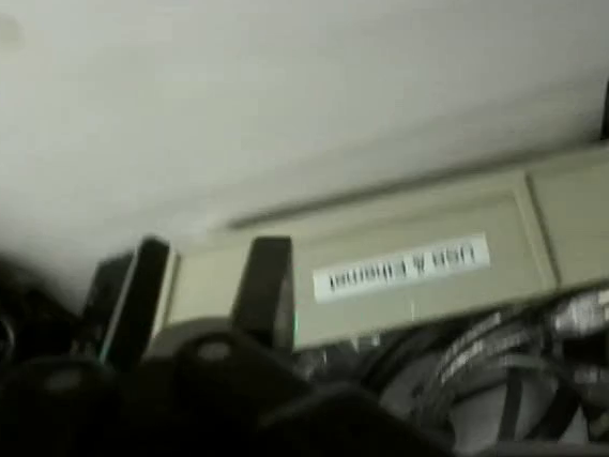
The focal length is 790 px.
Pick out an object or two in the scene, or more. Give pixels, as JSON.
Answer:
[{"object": "tool box", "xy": [430, 211]}]

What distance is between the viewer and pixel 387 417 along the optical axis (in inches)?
3.59

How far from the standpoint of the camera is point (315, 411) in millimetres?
92

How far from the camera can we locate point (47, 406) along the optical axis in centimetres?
10.3

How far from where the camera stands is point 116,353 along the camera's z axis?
424mm
